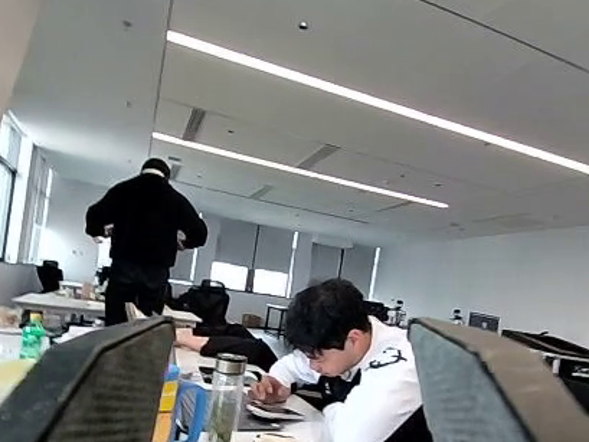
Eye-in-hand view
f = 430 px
Query: Is the camera more than 2 meters away from pixel column 287, row 327? Yes or no?
Result: no
Query: Who's closer to the camera, pixel column 173, row 416 or pixel column 64, row 360?
Result: Should be pixel column 64, row 360.
Query: the depth at pixel column 524, row 431?
Result: Looks like 0.054 meters.
Query: How do pixel column 167, row 323 and pixel column 95, row 346 compare, which is closer to the camera?
Result: Looks like pixel column 95, row 346.
Query: Pixel column 451, row 411: less than 0.2 meters from camera? Yes or no?
Result: yes
